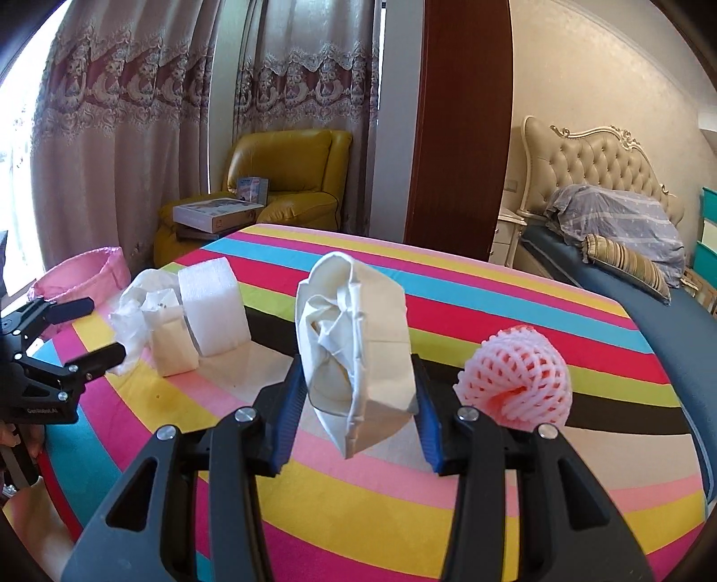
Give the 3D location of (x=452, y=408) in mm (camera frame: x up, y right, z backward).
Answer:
(-37, 31, -81)

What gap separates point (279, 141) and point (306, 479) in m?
1.710

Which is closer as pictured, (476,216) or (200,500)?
(200,500)

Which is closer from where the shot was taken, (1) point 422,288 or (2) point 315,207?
(1) point 422,288

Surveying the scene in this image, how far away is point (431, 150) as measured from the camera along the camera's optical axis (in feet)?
2.171

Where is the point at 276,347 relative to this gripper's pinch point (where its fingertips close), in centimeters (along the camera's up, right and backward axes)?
(-1.1, -7.5, -10.9)

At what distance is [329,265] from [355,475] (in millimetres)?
123

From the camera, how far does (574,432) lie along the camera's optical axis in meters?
0.151

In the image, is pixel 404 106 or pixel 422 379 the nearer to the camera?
pixel 422 379

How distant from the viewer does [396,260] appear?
0.423m

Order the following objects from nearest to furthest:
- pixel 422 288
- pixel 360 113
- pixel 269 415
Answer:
pixel 269 415 < pixel 422 288 < pixel 360 113

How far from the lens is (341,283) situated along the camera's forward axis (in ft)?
0.358

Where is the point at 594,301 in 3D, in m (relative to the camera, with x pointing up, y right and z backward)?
(-0.011, 0.400, -0.342)

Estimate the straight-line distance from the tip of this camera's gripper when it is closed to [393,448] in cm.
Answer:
7.2

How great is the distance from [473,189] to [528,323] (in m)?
0.527

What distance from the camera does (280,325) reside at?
0.268 metres

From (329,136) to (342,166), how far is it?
212mm

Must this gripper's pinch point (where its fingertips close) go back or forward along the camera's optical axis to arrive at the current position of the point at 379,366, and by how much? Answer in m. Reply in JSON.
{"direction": "back", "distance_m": 0.040}

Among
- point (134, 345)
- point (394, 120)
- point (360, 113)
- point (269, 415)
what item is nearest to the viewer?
point (269, 415)

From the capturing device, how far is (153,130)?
3.163 ft

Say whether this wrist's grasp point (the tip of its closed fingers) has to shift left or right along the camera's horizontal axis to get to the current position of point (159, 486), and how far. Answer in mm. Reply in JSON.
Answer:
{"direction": "left", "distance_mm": 49}

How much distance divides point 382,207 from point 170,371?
1539mm

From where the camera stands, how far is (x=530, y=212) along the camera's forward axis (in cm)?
156.7

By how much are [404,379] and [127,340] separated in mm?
220

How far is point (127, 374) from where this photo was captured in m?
0.179

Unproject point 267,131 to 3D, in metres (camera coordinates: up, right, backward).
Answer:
(1.077, -0.600, -1.527)

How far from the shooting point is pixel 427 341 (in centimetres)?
25.6
